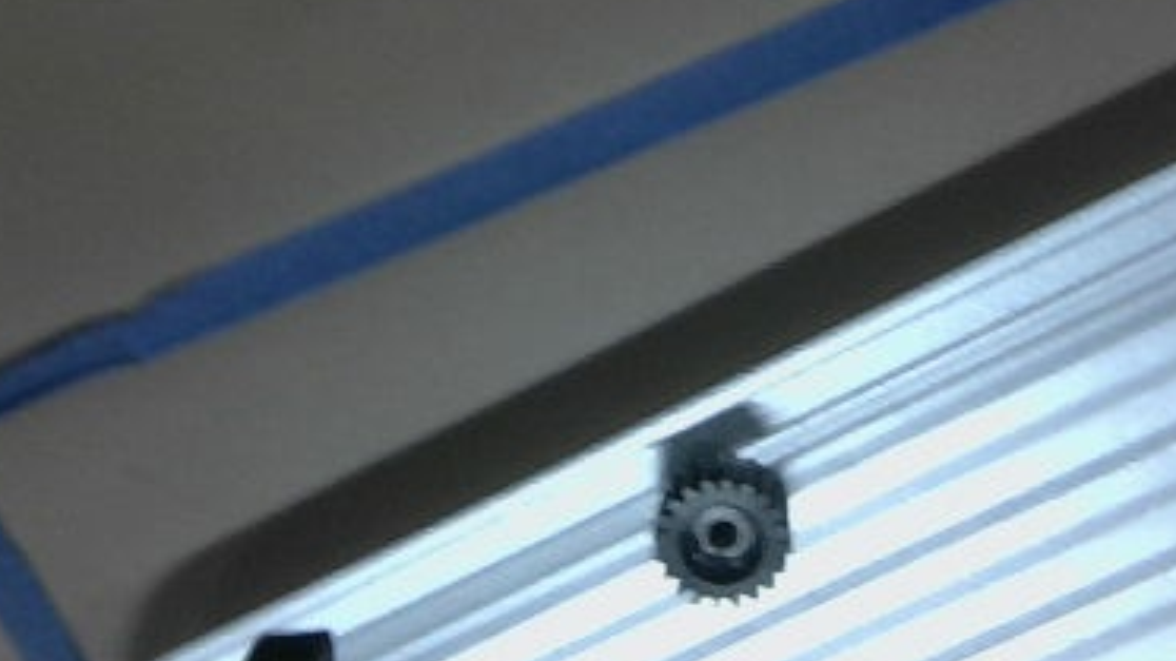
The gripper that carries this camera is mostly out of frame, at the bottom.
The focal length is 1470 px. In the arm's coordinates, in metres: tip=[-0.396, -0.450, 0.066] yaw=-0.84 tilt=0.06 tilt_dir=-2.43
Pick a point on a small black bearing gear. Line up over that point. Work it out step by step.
Small black bearing gear: pixel (719, 532)
Where the gripper would land: (743, 421)
Gap right in the image: about -0.005 m
Gap up in the image: about -0.014 m
Image right, in the arm's axes = (cos(yaw), sin(yaw)) = (cos(-0.84), sin(-0.84)) = (0.667, -0.745)
Image up, in the arm's axes = (-sin(yaw), cos(yaw)) = (0.745, 0.667)
Move = gap right * image right + gap up * image up = -0.005 * (0.667, -0.745) + (-0.014) * (0.745, 0.667) = (-0.014, -0.006) m
Target = tip + move = (-0.396, -0.450) + (-0.014, -0.006) = (-0.410, -0.456) m
Distance to move = sqrt((-0.014)^2 + (-0.006)^2) = 0.015 m
Lined up before moving (within 0.02 m)? 0.015 < 0.02, so yes
